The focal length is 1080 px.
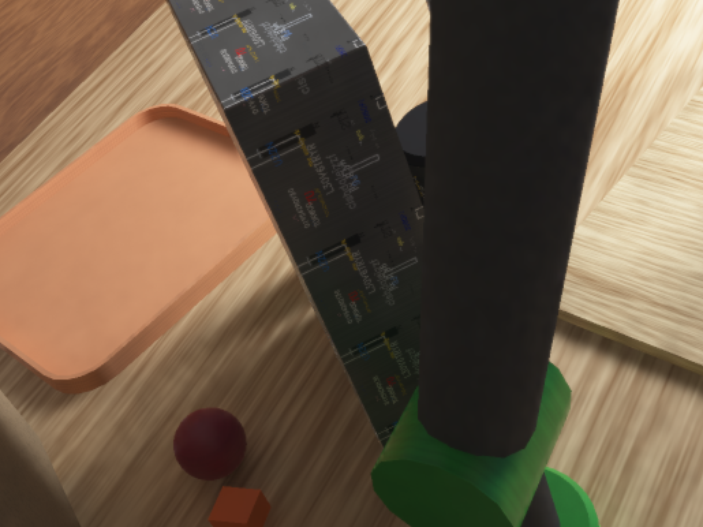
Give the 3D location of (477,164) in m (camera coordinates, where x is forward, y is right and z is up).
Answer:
(0.309, 0.036, 0.028)

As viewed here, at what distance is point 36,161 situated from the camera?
3.244 feet

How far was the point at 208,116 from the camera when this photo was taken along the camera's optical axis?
0.926 metres

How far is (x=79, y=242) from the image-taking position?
871 millimetres

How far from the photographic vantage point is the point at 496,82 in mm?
284

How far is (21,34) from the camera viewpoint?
3.672ft

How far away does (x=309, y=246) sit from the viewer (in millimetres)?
449

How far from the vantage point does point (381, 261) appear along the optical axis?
1.531ft

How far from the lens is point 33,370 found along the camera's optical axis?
0.768 m

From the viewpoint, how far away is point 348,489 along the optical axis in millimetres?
616

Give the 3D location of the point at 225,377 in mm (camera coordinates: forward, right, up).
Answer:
(713, -82, -75)
